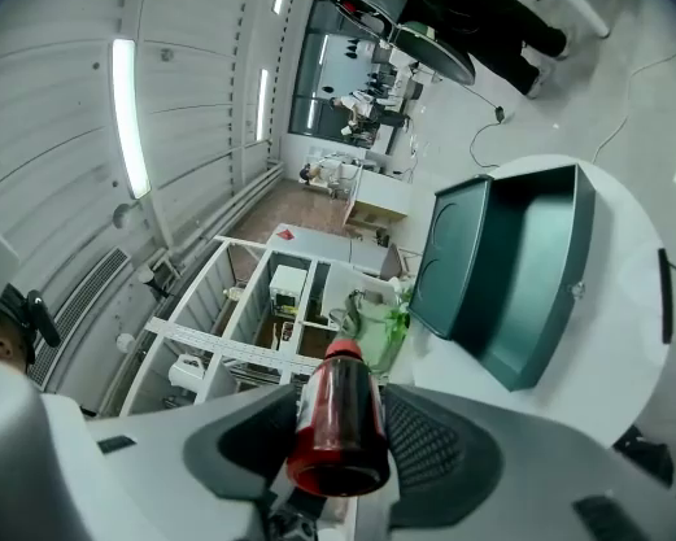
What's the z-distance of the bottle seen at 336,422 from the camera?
Looks like 0.070 meters.

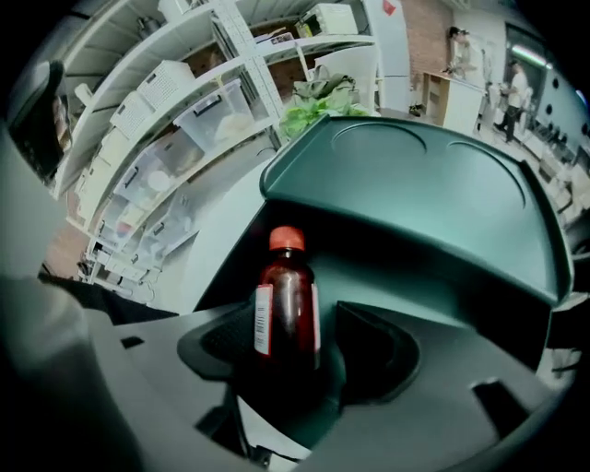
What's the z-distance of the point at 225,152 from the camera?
Looks like 1.313 meters.

